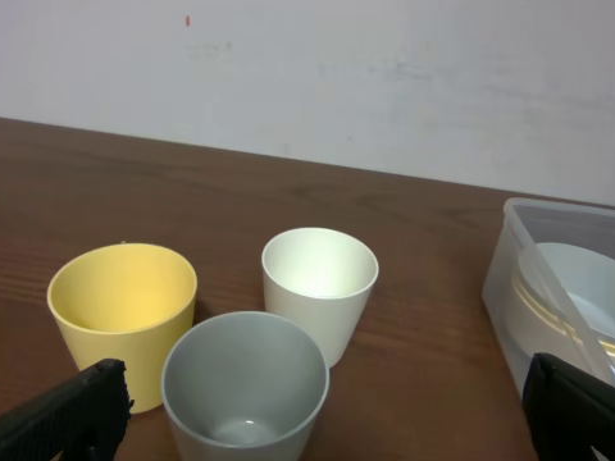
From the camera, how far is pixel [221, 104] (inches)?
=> Close to 22.9 inches.
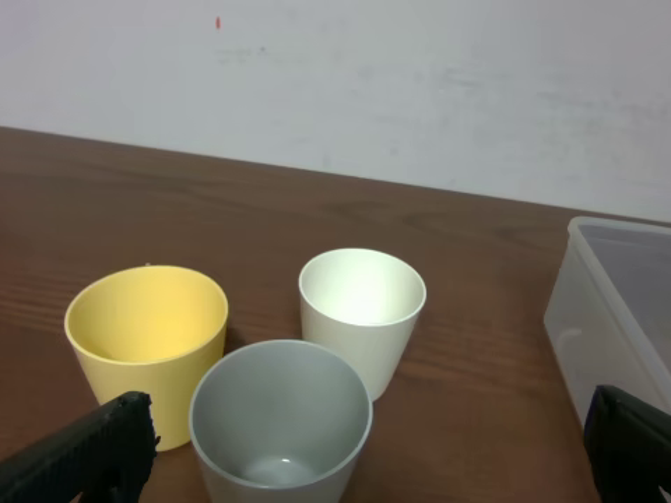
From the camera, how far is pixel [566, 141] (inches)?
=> Close to 21.9 inches.
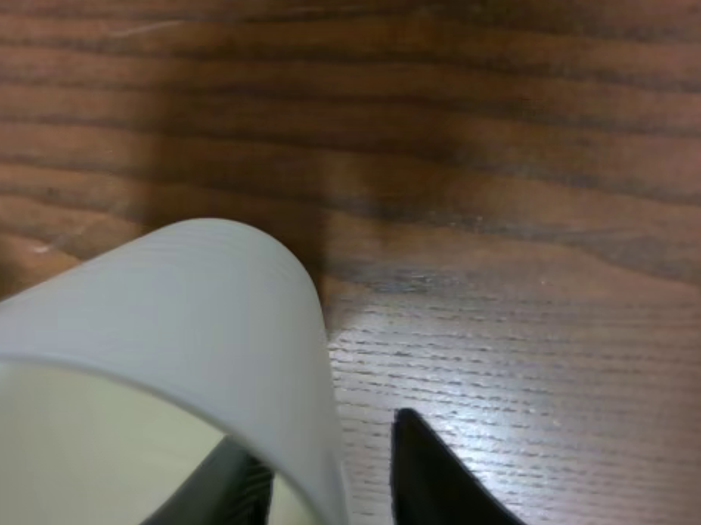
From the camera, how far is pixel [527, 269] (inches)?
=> Close to 5.0 inches.
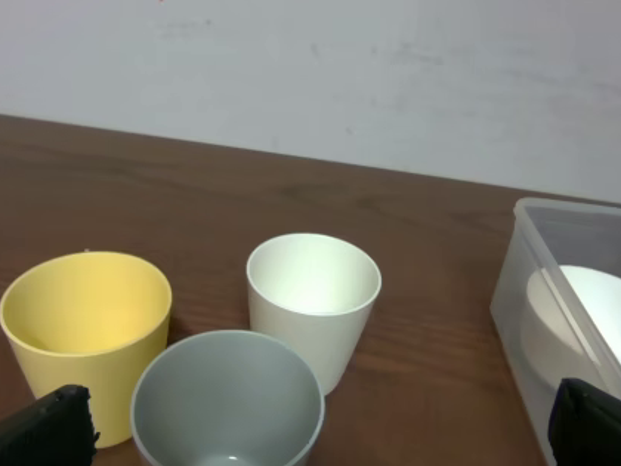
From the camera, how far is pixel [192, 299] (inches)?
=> Close to 14.4 inches.
